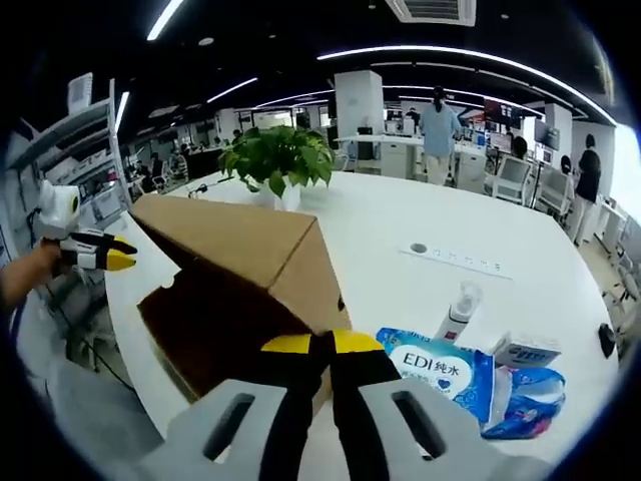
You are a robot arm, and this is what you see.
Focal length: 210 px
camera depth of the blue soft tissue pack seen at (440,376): 6.8 inches.
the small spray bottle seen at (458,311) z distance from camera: 7.7 inches.
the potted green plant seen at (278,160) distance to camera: 22.6 inches.
